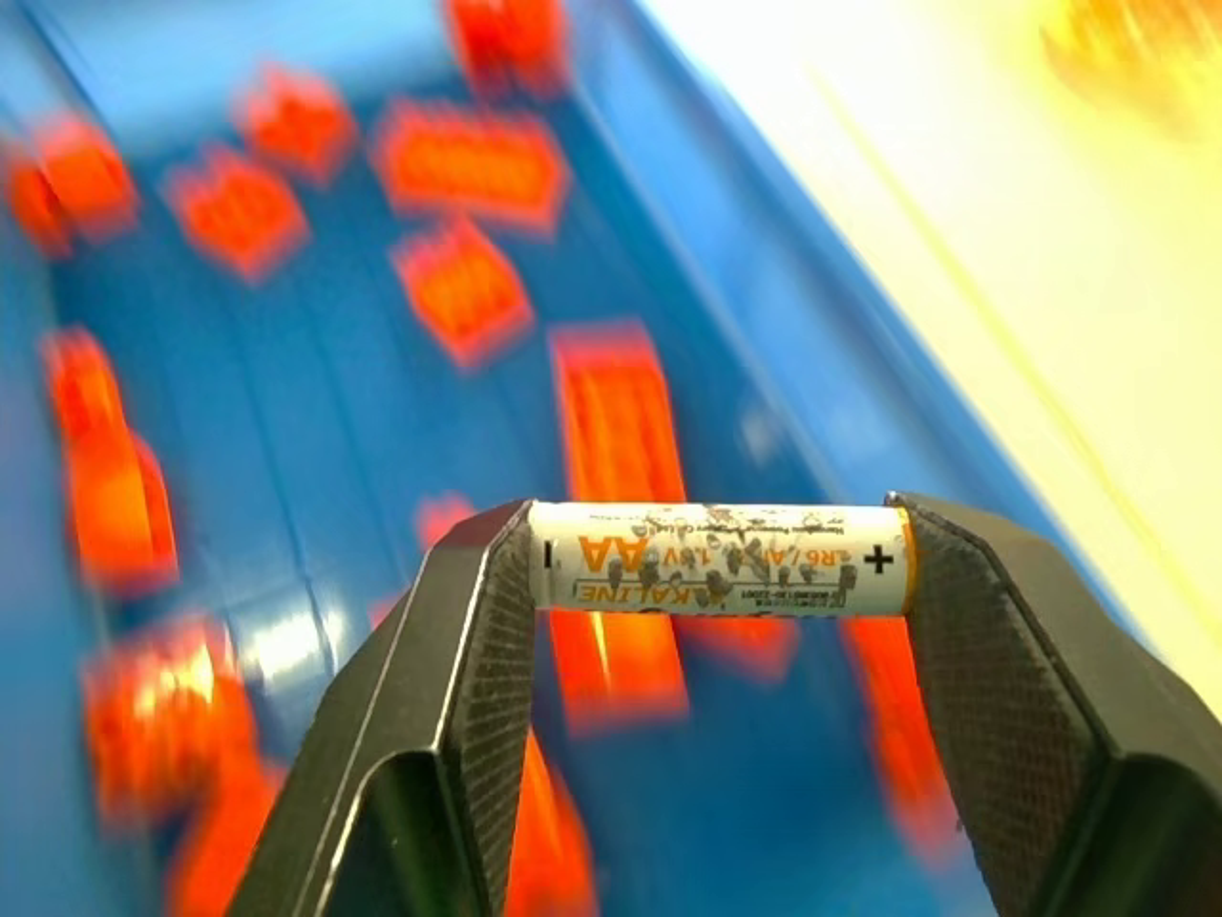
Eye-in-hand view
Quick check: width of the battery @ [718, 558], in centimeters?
The breadth of the battery @ [718, 558] is about 1.4 cm.
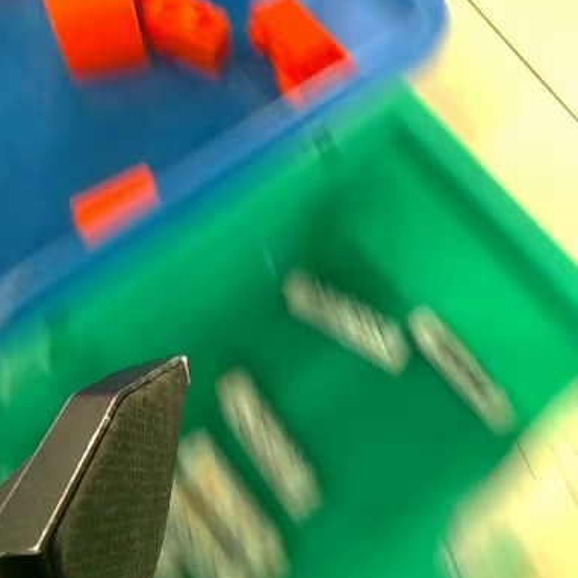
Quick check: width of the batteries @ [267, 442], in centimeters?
The breadth of the batteries @ [267, 442] is about 1.5 cm.
